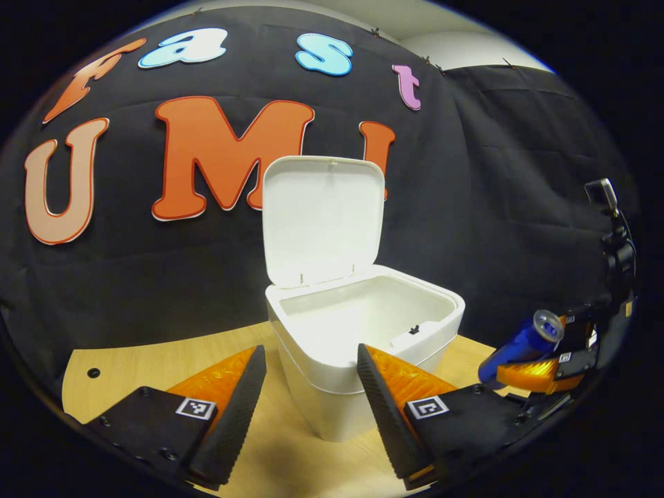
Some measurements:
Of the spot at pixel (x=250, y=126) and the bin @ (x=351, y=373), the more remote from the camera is the spot at pixel (x=250, y=126).
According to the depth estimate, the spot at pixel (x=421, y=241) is 807mm from the camera.
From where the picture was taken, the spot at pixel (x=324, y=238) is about 328mm away.
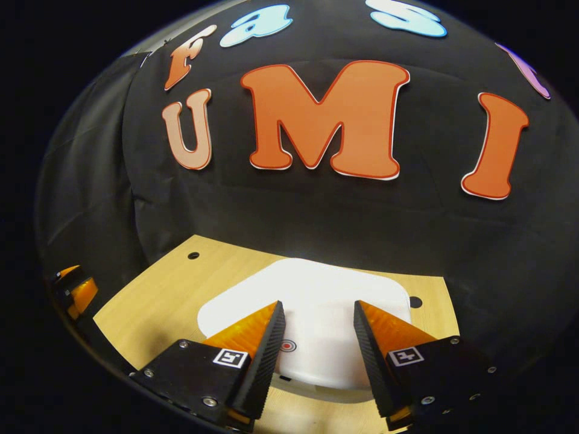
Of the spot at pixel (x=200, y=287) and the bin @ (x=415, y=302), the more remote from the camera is the spot at pixel (x=200, y=287).
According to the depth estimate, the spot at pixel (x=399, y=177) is 344mm from the camera.
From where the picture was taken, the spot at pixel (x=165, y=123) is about 524mm away.
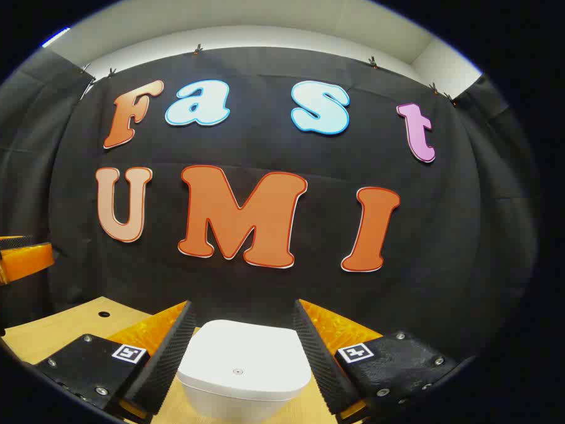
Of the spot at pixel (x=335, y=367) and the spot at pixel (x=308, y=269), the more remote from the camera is the spot at pixel (x=308, y=269).
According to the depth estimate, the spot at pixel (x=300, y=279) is 523mm from the camera.
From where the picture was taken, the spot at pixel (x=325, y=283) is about 525mm away.
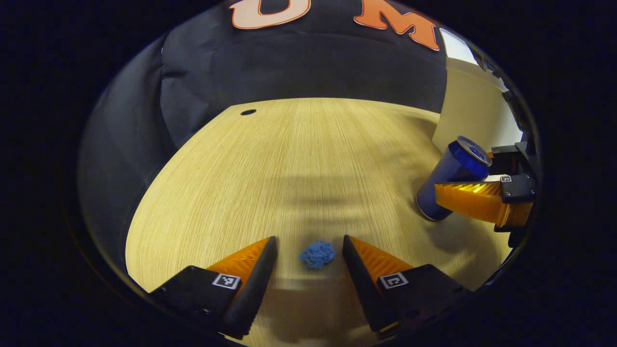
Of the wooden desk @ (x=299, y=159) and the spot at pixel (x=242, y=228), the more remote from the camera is the wooden desk @ (x=299, y=159).
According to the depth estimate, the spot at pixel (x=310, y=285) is 97mm from the camera.
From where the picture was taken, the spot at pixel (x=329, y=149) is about 231mm away.
